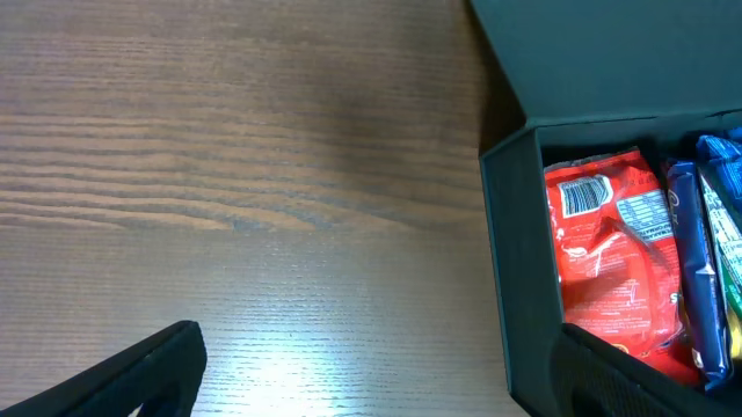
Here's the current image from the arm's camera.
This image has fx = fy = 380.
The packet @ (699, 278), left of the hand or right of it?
Right for the packet @ (699, 278).

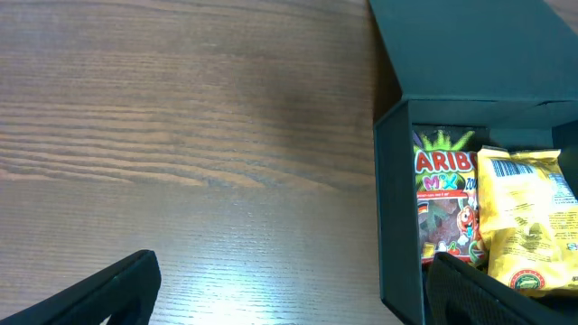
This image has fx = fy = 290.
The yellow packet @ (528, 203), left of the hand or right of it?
Right for the yellow packet @ (528, 203).

